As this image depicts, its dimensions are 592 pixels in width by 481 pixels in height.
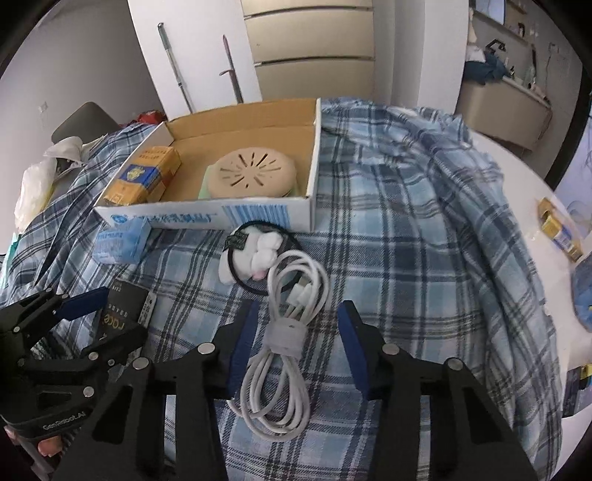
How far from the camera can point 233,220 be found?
17.2cm

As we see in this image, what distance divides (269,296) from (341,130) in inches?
9.00

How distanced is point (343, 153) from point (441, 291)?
0.175 metres

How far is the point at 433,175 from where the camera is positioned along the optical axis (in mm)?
179

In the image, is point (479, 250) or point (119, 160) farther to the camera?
point (119, 160)

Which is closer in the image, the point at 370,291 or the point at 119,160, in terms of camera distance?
the point at 370,291

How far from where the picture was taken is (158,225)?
0.189 m

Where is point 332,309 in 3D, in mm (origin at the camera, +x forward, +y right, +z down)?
(141, 24, 40)

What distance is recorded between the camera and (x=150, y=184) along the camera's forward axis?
7.61 inches

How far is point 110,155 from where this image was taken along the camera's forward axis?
29.4 cm

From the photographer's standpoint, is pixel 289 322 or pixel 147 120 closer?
pixel 289 322

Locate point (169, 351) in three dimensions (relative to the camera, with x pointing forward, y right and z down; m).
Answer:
(0.131, -0.089, 0.074)

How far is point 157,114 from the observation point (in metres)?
2.152

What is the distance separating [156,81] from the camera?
1.117 m

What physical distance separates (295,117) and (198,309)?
0.252 metres

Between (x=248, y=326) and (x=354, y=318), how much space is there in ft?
0.163

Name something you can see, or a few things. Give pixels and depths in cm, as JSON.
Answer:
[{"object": "rumpled plaid cloth", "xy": [425, 241], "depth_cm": 15.8}]

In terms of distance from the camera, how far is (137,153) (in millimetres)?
233
